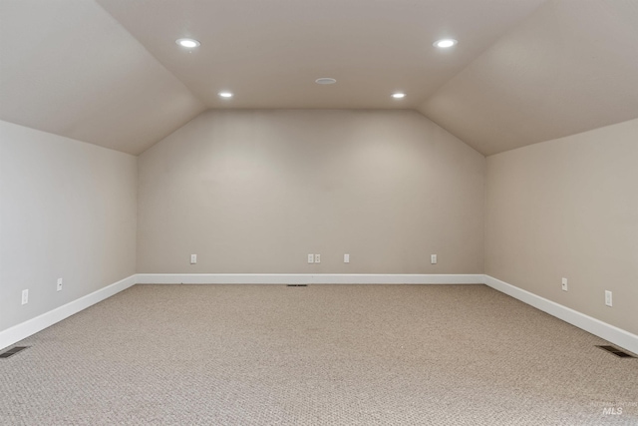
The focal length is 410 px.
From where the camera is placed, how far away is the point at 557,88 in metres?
3.41

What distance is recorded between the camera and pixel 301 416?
7.37 feet

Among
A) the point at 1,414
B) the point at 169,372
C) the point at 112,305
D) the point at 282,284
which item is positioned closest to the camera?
the point at 1,414

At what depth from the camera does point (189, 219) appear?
583 centimetres

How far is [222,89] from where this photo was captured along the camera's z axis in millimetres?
4816

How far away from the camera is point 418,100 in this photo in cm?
534

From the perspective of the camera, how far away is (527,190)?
478 cm

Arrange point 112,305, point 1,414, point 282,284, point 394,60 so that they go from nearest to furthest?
point 1,414 → point 394,60 → point 112,305 → point 282,284

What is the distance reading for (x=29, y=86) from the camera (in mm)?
3016

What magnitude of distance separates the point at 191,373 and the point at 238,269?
3078mm

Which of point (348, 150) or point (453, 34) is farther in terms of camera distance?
point (348, 150)

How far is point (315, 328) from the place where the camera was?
151 inches

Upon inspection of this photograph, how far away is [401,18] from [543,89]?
150 cm

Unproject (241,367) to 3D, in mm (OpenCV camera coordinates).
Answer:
(-544, 1088, 2916)

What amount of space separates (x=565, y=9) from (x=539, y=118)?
1608 mm

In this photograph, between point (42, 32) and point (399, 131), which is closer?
point (42, 32)

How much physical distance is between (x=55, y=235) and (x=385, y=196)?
4.00m

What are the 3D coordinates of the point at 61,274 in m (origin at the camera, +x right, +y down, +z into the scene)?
(-2.52, 0.60, 4.04)

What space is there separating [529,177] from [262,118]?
3.54 metres

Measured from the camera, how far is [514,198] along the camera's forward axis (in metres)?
5.08

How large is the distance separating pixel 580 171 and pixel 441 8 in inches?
85.1

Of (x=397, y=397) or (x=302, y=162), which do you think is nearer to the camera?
(x=397, y=397)

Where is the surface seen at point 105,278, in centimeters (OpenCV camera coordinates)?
(-255, 78, 493)
